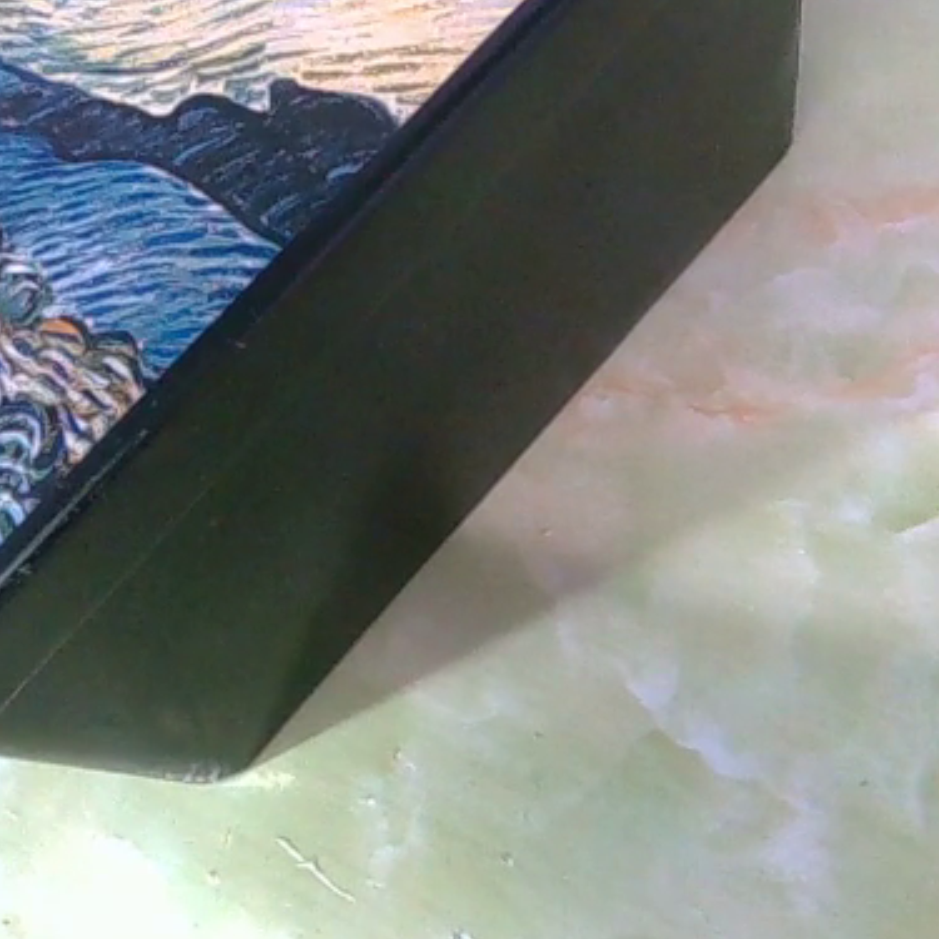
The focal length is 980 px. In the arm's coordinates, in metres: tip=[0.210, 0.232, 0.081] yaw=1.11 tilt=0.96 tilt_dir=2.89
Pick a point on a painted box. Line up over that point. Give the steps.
Painted box: pixel (136, 146)
Going straight down, the gripper lands at: (590, 810)
Gap right in the image ≈ -0.033 m
Gap up in the image ≈ 0.069 m
Image right, in the arm's axes = (cos(yaw), sin(yaw)) = (cos(1.11), sin(1.11)) = (0.445, 0.896)
Image up, in the arm's axes = (-sin(yaw), cos(yaw)) = (-0.896, 0.445)
Move = gap right · image right + gap up · image up = -0.033 · (0.445, 0.896) + 0.069 · (-0.896, 0.445) = (-0.077, 0.001) m
Goal = tip + move = (0.210, 0.232) + (-0.077, 0.001) = (0.133, 0.233) m
Distance to move = √((-0.077)² + 0.001²) = 0.077 m
Lined up already (within 0.02 m)? 0.077 ≥ 0.02, so no
